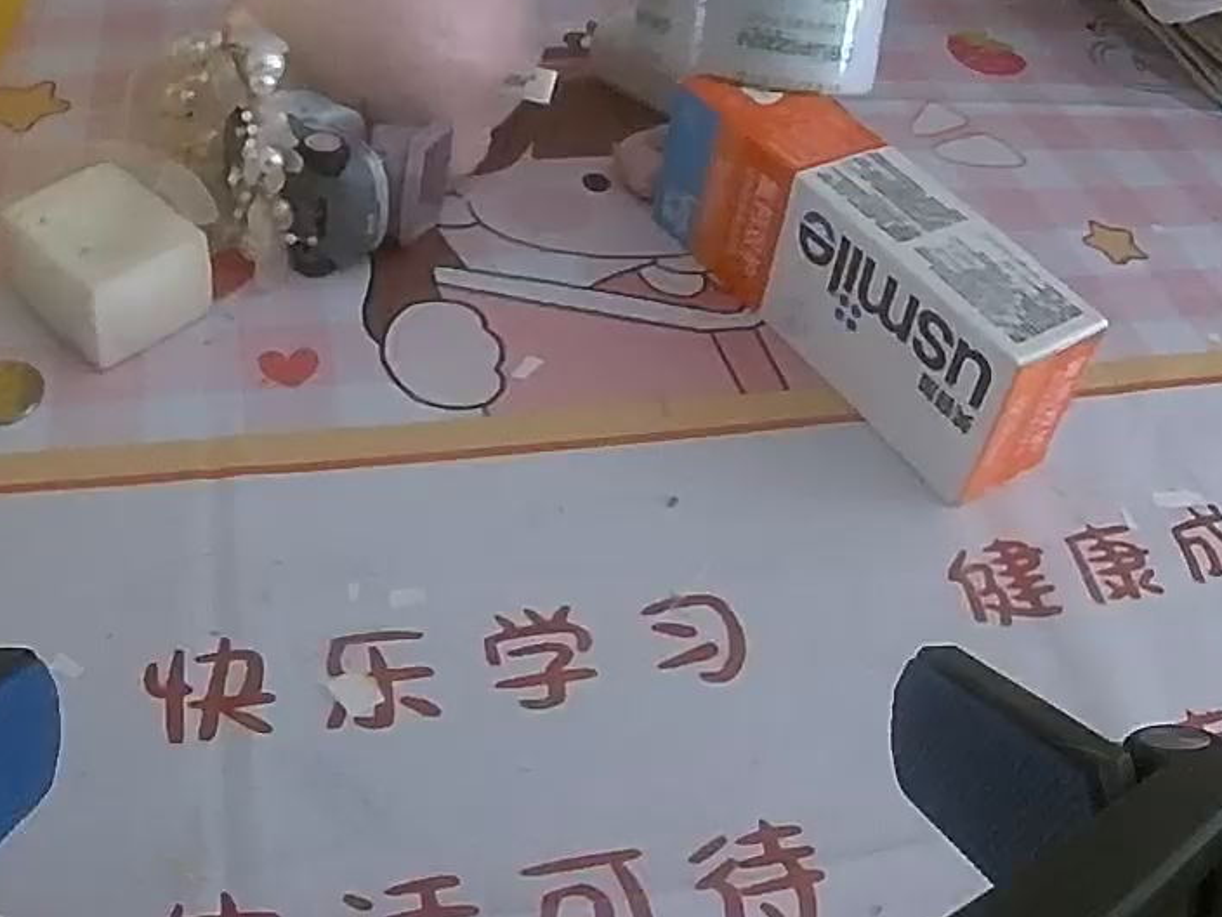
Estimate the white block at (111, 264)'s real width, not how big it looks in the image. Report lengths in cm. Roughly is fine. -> Approximately 5 cm.
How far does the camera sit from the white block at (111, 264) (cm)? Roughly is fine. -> Approximately 34 cm.
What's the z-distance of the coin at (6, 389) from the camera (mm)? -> It's about 345 mm away.
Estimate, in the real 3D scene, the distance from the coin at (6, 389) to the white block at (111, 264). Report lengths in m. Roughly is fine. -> 0.05 m or so.
